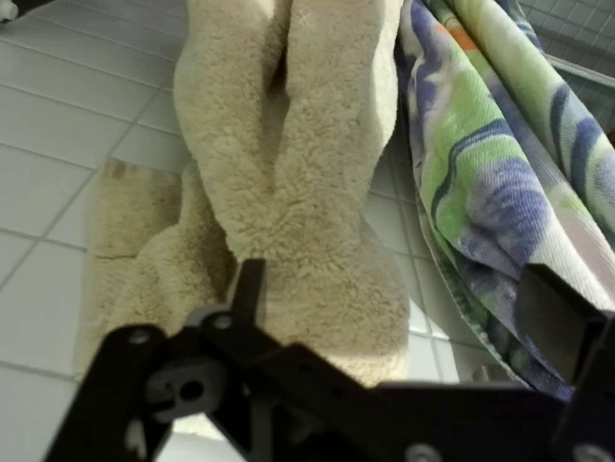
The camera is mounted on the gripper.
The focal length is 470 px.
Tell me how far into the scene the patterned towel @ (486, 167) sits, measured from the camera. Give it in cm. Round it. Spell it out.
Twenty-seven centimetres.

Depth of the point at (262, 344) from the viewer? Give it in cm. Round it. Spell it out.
Ten centimetres.

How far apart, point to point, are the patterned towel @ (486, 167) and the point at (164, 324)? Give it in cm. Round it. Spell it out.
Nineteen centimetres.

